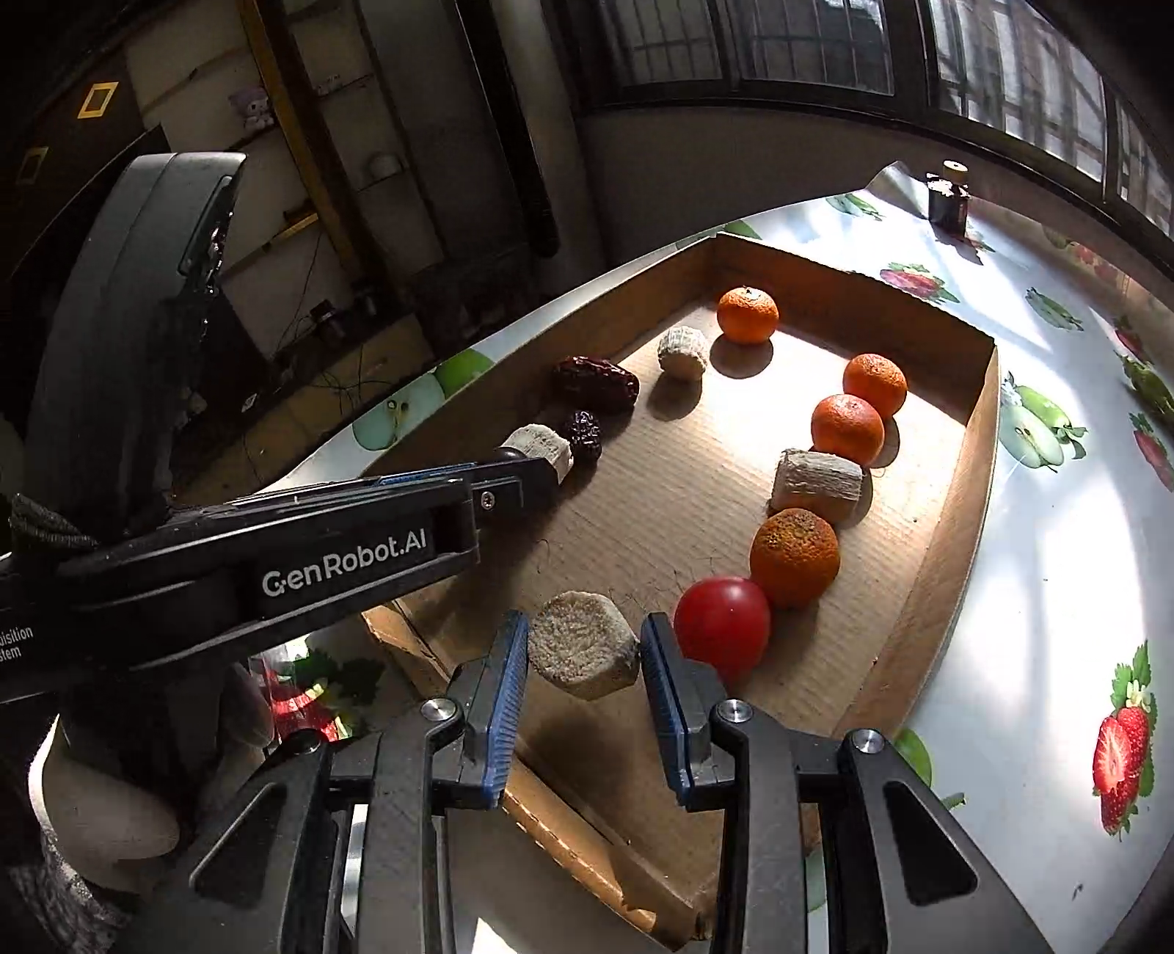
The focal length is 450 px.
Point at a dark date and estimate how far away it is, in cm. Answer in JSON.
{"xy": [596, 385], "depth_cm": 20.5}
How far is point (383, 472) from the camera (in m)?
0.185
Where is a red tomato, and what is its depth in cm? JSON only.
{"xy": [723, 614], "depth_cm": 11.9}
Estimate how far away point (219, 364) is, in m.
1.306
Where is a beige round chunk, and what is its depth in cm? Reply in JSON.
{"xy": [585, 647], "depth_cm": 11.3}
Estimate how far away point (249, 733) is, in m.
0.077
